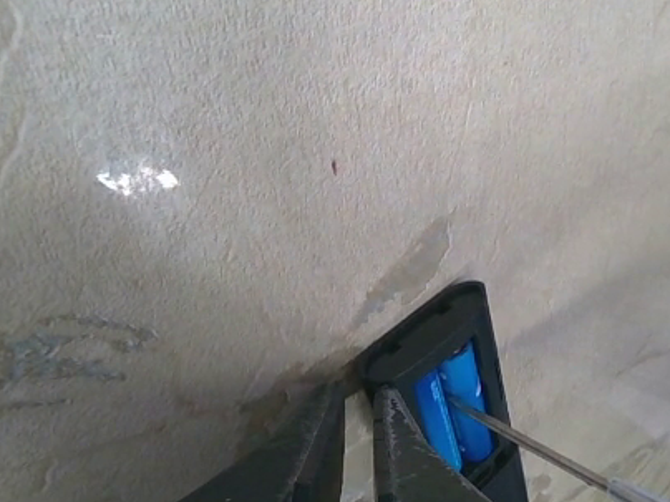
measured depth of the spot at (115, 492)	125mm
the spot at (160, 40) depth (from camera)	101mm
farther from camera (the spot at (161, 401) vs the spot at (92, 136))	the spot at (161, 401)
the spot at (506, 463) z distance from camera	178mm
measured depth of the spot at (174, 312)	119mm
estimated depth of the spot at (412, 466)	95mm
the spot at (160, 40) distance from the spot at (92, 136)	18mm
